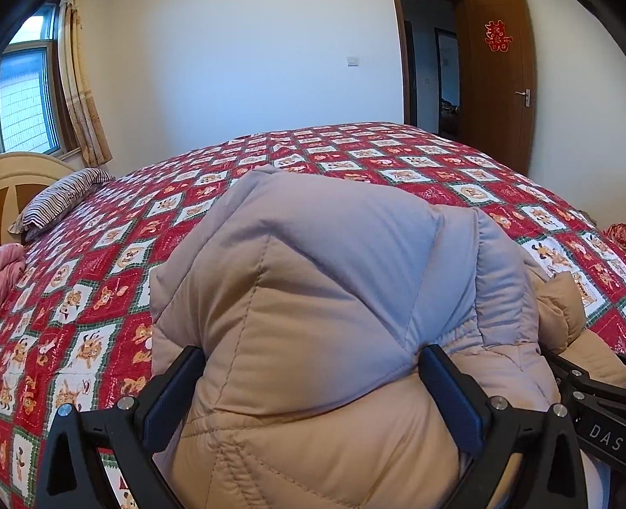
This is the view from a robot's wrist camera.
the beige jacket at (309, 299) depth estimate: 0.087 metres
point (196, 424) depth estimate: 0.071 metres
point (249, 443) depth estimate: 0.064 metres
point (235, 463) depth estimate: 0.059 metres
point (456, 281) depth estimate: 0.097 metres
